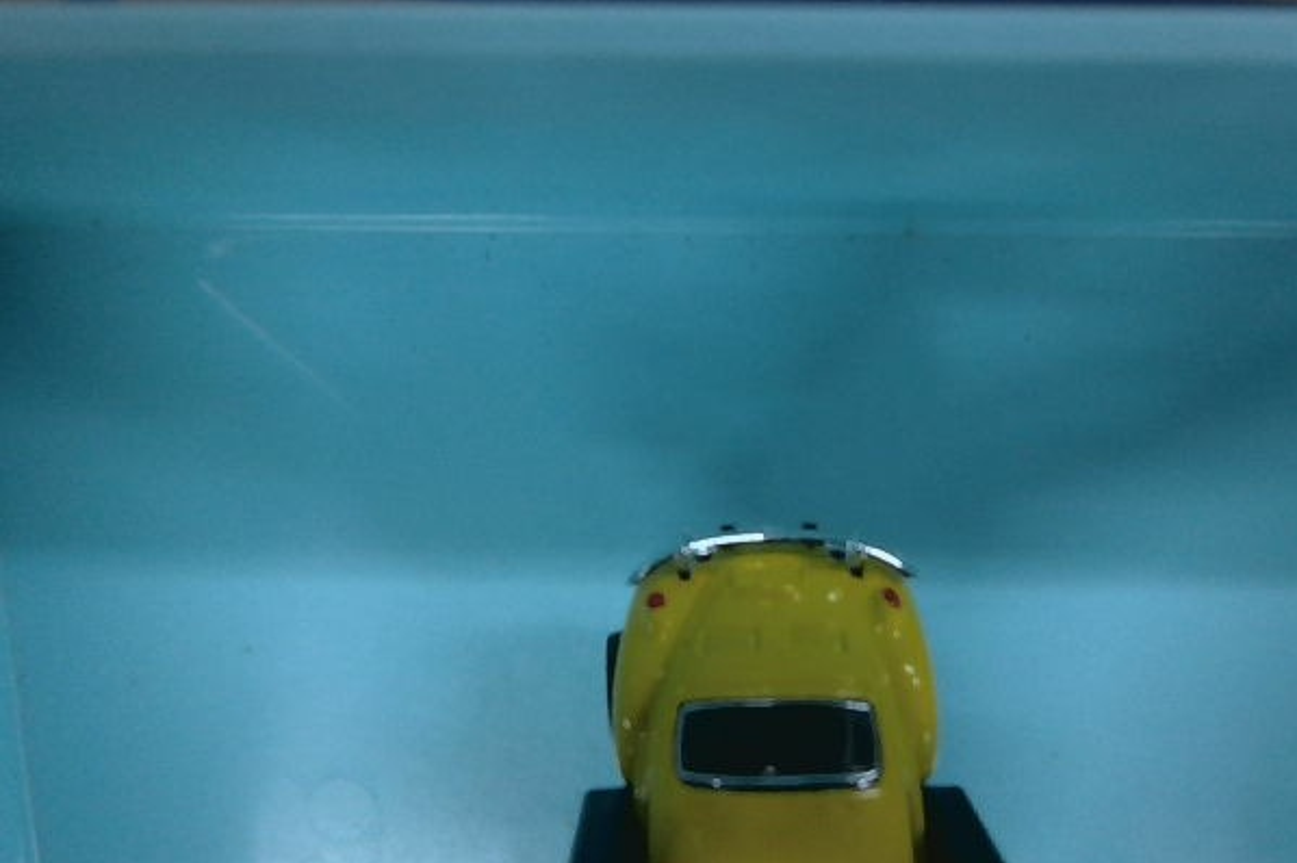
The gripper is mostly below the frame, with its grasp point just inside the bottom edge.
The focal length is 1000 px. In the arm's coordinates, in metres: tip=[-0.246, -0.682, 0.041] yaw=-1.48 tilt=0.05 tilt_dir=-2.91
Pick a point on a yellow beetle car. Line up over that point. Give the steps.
Yellow beetle car: at (768, 662)
Going straight down, the gripper lands at: (775, 853)
Error right in the image ≈ -0.002 m
Error up in the image ≈ 0.035 m
Image right, in the arm's axes = (cos(yaw), sin(yaw)) = (cos(-1.48), sin(-1.48)) = (0.091, -0.996)
Image up, in the arm's axes = (-sin(yaw), cos(yaw)) = (0.996, 0.091)
Move = error right * image right + error up * image up = -0.002 * (0.091, -0.996) + 0.035 * (0.996, 0.091) = (0.035, 0.005) m
Target = tip + move = (-0.246, -0.682) + (0.035, 0.005) = (-0.211, -0.677) m
Length of the move = sqrt(0.035^2 + 0.005^2) = 0.035 m
Lined up to begin with (within 0.02 m)? 0.035 >= 0.02, so no
